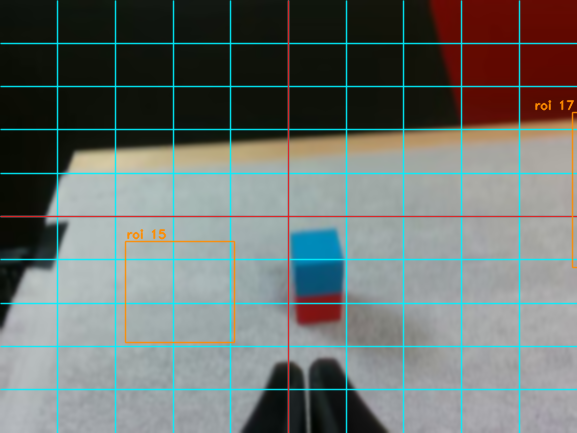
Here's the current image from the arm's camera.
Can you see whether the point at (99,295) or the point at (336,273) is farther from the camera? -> The point at (99,295).
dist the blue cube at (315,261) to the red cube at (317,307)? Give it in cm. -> 5.4 centimeters.
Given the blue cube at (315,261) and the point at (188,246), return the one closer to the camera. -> The blue cube at (315,261).
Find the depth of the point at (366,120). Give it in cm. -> 91.3 centimeters.
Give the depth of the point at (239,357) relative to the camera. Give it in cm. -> 44.8 centimeters.
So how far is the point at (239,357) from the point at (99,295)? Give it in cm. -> 14.9 centimeters.
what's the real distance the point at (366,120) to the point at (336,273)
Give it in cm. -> 53.4 centimeters.
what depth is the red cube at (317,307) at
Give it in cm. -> 45.7 centimeters.
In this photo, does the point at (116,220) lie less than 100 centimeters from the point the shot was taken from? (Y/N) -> Y.
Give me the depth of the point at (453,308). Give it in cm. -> 47.7 centimeters.
